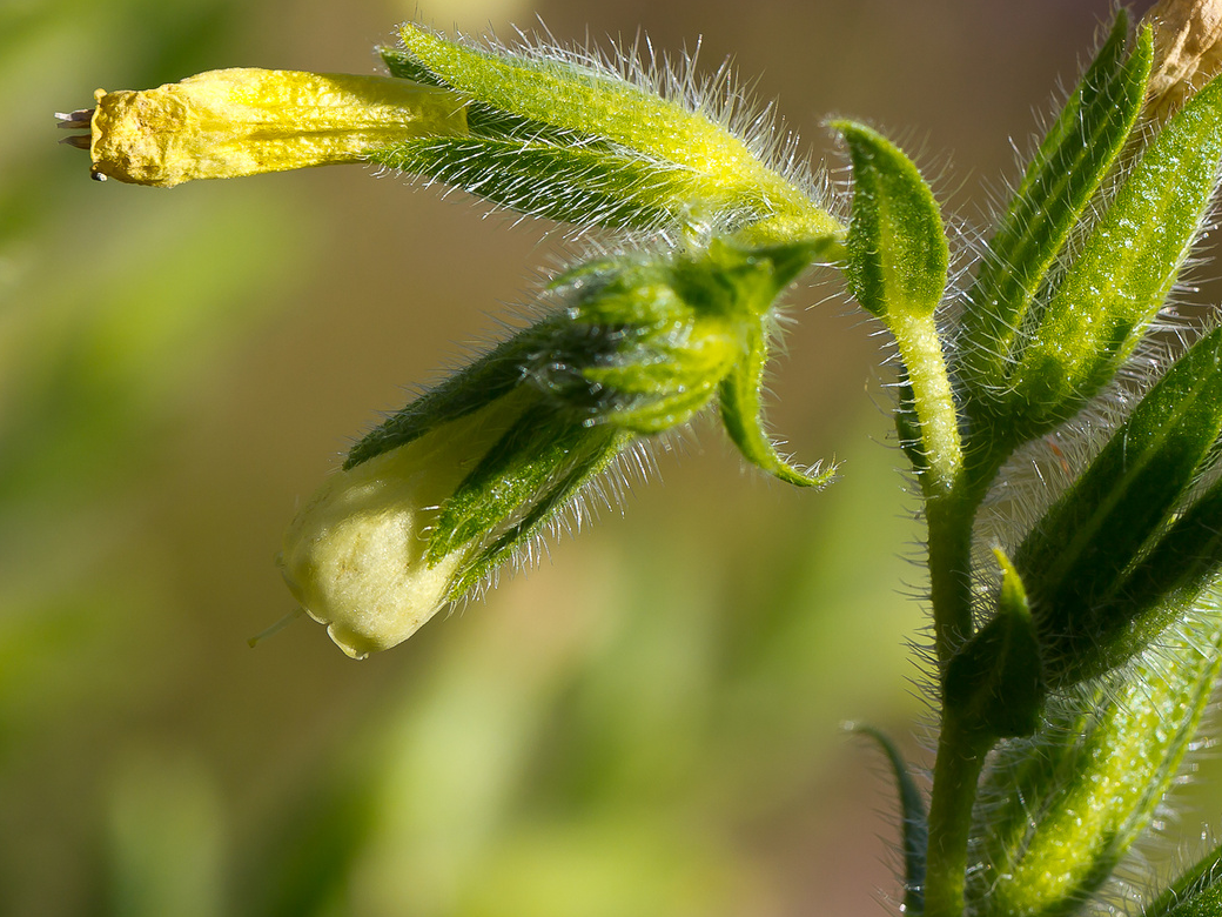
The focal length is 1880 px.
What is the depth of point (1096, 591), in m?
0.048
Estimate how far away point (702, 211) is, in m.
0.051
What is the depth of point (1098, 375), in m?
0.050
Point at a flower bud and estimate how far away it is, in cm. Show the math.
Position in the image: (531, 435)
Endpoints: (300, 597), (812, 252)
Apparent size = √((812 - 300)² + (597 - 252)²) = 617 px
Actual size ≈ 1.6 cm
Depth = focal length · actual size / apparent size = 1880 · 1.6 / 617 = 4.9 cm
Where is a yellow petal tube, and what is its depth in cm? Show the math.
Position in the image: (262, 124)
Endpoints: (88, 138), (467, 101)
Apparent size = √((467 - 88)² + (138 - 101)²) = 381 px
Actual size ≈ 1.0 cm
Depth = focal length · actual size / apparent size = 1880 · 1.0 / 381 = 4.9 cm
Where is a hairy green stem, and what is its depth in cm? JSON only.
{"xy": [949, 892], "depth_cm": 4.9}
